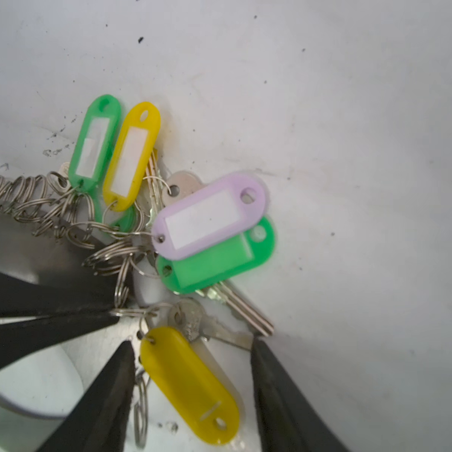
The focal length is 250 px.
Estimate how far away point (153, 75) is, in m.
0.125
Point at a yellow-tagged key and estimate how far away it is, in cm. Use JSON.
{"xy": [198, 396], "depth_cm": 9.9}
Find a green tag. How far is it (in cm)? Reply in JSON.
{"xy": [243, 251], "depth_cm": 9.7}
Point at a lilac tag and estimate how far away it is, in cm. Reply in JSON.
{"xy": [223, 209], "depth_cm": 10.2}
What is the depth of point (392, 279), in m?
0.085
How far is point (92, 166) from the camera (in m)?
0.124
